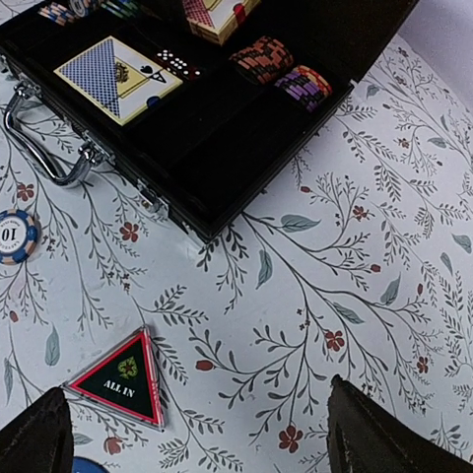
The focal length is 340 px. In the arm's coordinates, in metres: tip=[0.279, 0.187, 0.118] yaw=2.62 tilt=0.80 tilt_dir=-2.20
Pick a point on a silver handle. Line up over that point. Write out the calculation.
Silver handle: pixel (92, 158)
Where the gripper would land: (180, 379)
Error right in the picture ≈ -0.061 m
Error up in the picture ≈ 0.142 m
Picture right, in the arm's axes = (cos(yaw), sin(yaw)) = (cos(2.62), sin(2.62)) = (-0.867, 0.498)
Picture up, in the arm's axes = (-sin(yaw), cos(yaw)) = (-0.498, -0.867)
Move = error right * picture right + error up * picture up = -0.061 * (-0.867, 0.498) + 0.142 * (-0.498, -0.867) = (-0.018, -0.153) m
Target = tip + move = (0.279, 0.187) + (-0.018, -0.153) = (0.261, 0.034) m
Length of the move = sqrt((-0.018)^2 + (-0.153)^2) = 0.154 m
Lined up to begin with (within 0.02 m)? 0.154 >= 0.02, so no
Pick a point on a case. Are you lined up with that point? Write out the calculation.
Case: pixel (204, 150)
Where the gripper would land: (180, 379)
Error right in the picture ≈ 0.016 m
Error up in the picture ≈ 0.150 m
Picture right, in the arm's axes = (cos(yaw), sin(yaw)) = (cos(2.62), sin(2.62)) = (-0.867, 0.498)
Picture up, in the arm's axes = (-sin(yaw), cos(yaw)) = (-0.498, -0.867)
Move = error right * picture right + error up * picture up = 0.016 * (-0.867, 0.498) + 0.150 * (-0.498, -0.867) = (-0.089, -0.122) m
Target = tip + move = (0.279, 0.187) + (-0.089, -0.122) = (0.190, 0.065) m
Length of the move = sqrt((-0.089)^2 + (-0.122)^2) = 0.151 m
Lined up (within 0.02 m)? 0.151 >= 0.02, so no
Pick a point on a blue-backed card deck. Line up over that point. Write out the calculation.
Blue-backed card deck: pixel (122, 83)
Where the gripper would land: (180, 379)
Error right in the picture ≈ -0.046 m
Error up in the picture ≈ 0.212 m
Picture right, in the arm's axes = (cos(yaw), sin(yaw)) = (cos(2.62), sin(2.62)) = (-0.867, 0.498)
Picture up, in the arm's axes = (-sin(yaw), cos(yaw)) = (-0.498, -0.867)
Move = error right * picture right + error up * picture up = -0.046 * (-0.867, 0.498) + 0.212 * (-0.498, -0.867) = (-0.066, -0.207) m
Target = tip + move = (0.279, 0.187) + (-0.066, -0.207) = (0.213, -0.020) m
Length of the move = sqrt((-0.066)^2 + (-0.207)^2) = 0.217 m
Lined up to begin with (within 0.02 m)? 0.217 >= 0.02, so no
